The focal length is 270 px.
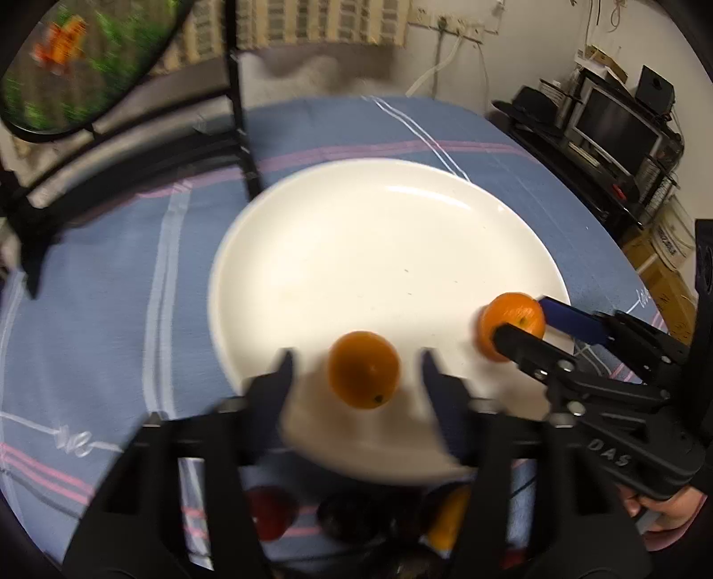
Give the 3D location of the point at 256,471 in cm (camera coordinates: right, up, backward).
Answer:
(-5.4, -10.1, -11.4)

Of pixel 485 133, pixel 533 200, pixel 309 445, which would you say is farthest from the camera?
pixel 485 133

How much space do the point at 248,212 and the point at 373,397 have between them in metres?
0.146

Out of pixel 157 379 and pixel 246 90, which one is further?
pixel 246 90

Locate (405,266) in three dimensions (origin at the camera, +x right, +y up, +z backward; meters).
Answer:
(0.036, 0.012, -0.200)

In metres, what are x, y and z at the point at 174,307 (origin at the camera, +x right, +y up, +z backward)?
(-0.132, -0.018, -0.167)

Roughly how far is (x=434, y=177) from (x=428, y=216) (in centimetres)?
4.1

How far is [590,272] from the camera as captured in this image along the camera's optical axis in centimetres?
21.2

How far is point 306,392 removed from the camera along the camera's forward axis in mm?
140

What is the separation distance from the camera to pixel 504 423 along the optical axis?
0.213 ft

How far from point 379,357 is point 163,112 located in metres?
0.286

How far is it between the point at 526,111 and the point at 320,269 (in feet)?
3.545

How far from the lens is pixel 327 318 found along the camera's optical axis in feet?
0.562

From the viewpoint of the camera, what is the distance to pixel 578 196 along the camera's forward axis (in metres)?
0.667

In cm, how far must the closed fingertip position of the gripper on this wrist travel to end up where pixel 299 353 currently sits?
4.1

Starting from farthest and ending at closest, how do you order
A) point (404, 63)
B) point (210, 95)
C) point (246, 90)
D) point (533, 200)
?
1. point (404, 63)
2. point (246, 90)
3. point (533, 200)
4. point (210, 95)

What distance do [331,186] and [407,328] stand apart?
0.129 m

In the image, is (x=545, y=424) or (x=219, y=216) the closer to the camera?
(x=545, y=424)

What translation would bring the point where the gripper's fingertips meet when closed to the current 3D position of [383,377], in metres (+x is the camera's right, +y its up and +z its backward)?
(0.013, -0.010, 0.007)

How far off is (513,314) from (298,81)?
2.995 feet

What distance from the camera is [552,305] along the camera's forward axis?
0.490ft

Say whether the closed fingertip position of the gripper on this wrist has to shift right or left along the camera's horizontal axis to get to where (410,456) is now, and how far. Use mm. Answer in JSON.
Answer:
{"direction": "right", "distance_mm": 28}

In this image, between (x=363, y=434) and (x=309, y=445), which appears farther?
(x=363, y=434)

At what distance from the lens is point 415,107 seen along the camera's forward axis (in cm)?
38.0

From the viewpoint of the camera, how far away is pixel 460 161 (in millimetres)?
285

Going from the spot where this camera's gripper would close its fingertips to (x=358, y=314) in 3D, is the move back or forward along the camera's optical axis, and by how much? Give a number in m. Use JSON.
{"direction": "forward", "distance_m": 0.045}

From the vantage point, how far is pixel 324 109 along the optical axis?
0.354m
